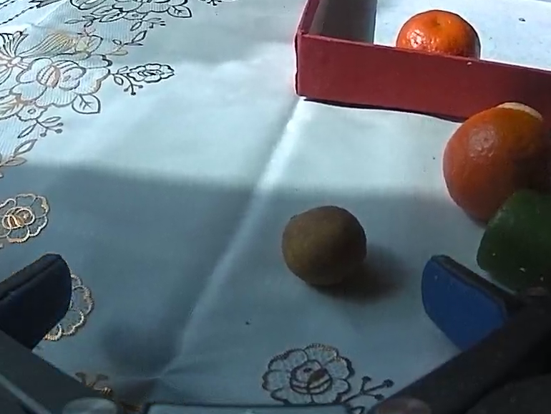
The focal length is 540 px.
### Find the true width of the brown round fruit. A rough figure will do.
1 inch

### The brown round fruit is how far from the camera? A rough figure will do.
6 inches

